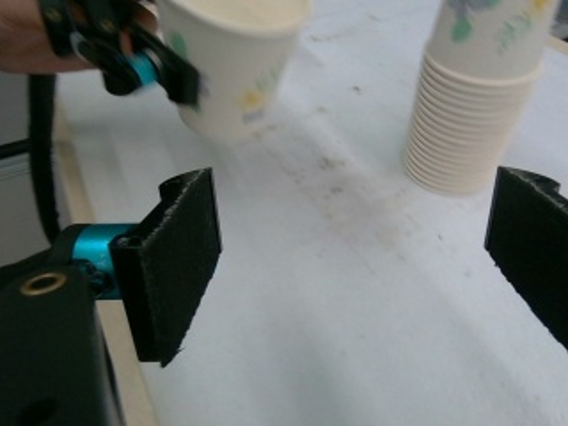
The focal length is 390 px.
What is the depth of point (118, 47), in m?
0.184
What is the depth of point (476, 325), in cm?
22.2
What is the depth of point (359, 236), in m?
0.265
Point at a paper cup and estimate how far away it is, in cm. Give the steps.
Pixel: (489, 38)
Endpoints: (430, 39), (545, 39)
Size in the image = 545 - 430 = 115 px
Real size: about 6.3 cm
Distance from the camera = focal length * real size / size in the image = 390 * 6.3 / 115 = 21.4 cm
